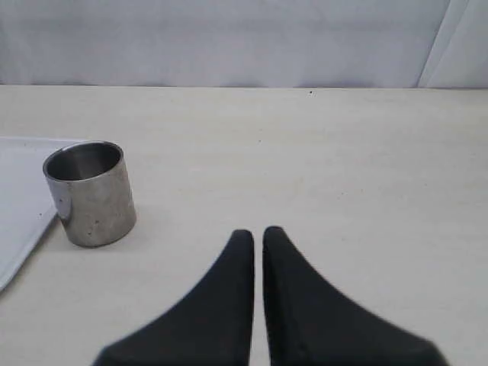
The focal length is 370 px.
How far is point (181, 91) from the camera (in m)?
0.696
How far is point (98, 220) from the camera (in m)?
0.363
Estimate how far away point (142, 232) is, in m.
0.397
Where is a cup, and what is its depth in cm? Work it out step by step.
Pixel: (105, 213)
Opposite edges: (77, 143), (108, 243)
Size in the image = √((108 - 77)² + (243 - 143)²) = 105 px
Physical size ≈ 10.7 cm
Depth = focal length × physical size / size in the image = 370 × 10.7 / 105 = 37.7 cm
